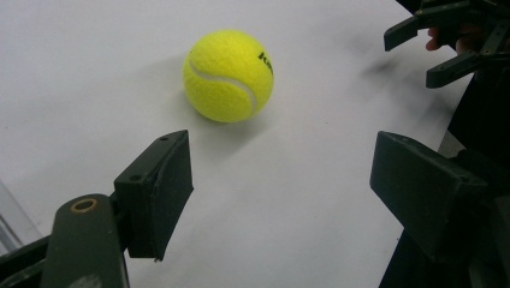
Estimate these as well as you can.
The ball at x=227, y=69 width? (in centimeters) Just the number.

6.0

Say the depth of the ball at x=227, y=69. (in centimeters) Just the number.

16.2

